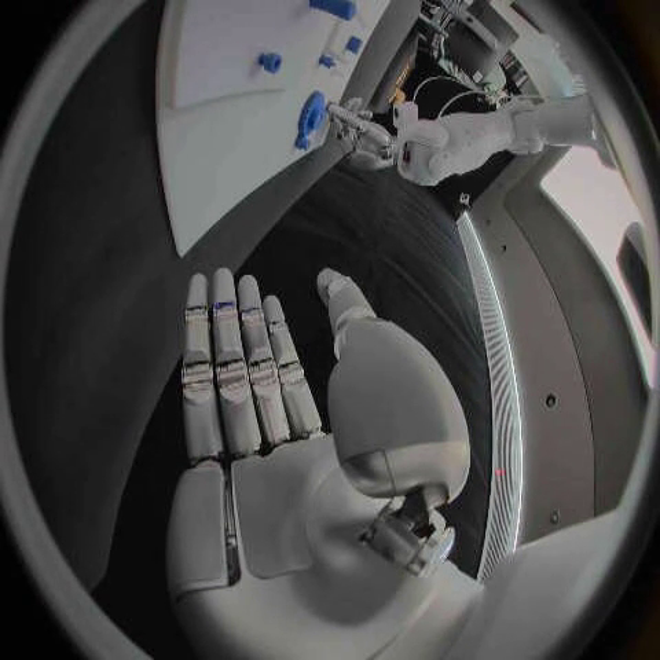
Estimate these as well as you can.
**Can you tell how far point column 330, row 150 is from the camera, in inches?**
17.9in

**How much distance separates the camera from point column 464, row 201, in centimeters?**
221.7cm

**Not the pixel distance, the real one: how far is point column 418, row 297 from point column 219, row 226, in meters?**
1.151m

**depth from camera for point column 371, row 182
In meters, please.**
1.412m

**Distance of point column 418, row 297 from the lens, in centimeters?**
108.3cm

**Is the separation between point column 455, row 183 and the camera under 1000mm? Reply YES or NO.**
NO

